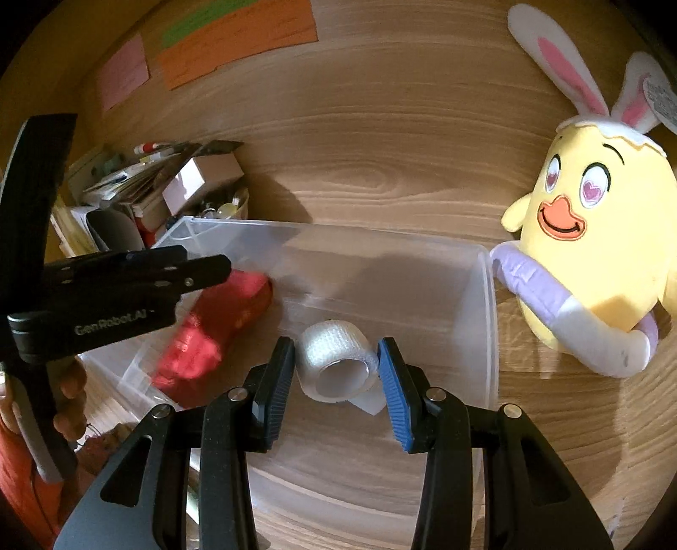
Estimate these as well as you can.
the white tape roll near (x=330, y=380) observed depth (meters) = 0.12
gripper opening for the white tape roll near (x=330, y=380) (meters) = 0.03
